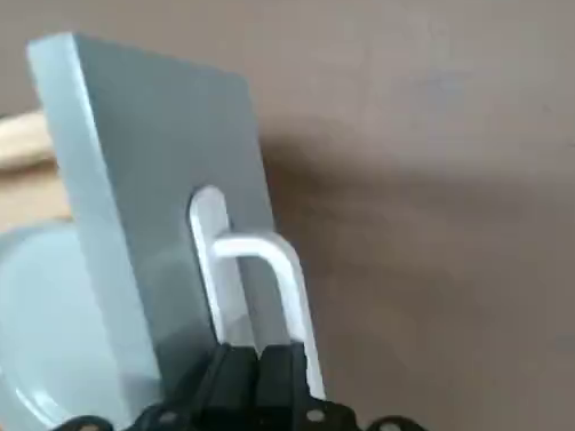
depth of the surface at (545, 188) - 37.1 centimetres
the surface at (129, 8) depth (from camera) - 43.1 centimetres
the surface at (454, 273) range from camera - 40.6 centimetres
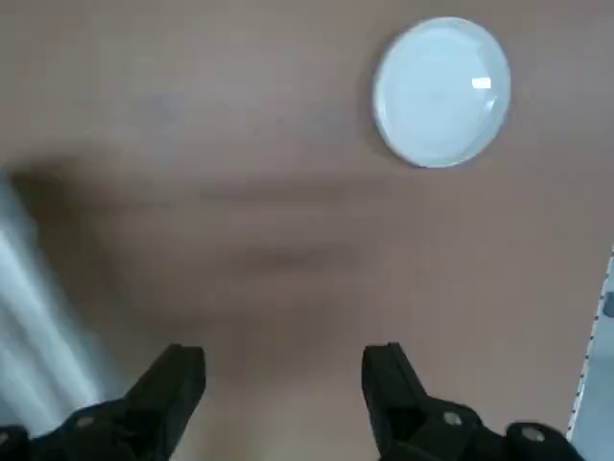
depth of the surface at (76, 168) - 46.0 centimetres
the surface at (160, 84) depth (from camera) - 44.9 centimetres
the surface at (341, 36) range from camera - 46.4 centimetres
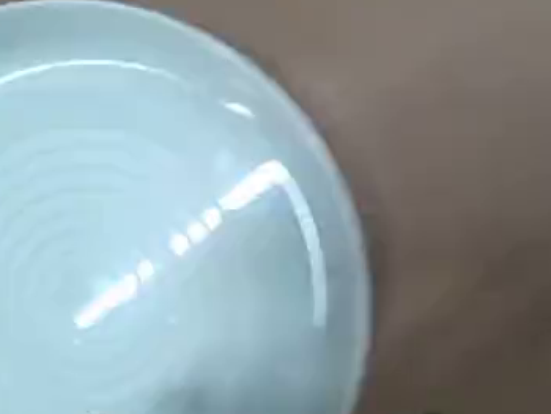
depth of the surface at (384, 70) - 19.8 centimetres
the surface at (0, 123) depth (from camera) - 20.8 centimetres
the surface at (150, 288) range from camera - 20.1 centimetres
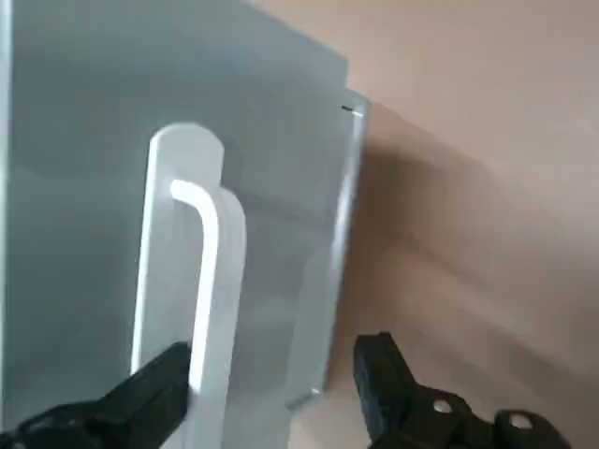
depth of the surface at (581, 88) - 25.5 centimetres
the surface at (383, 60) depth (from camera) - 36.4 centimetres
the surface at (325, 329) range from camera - 40.4 centimetres
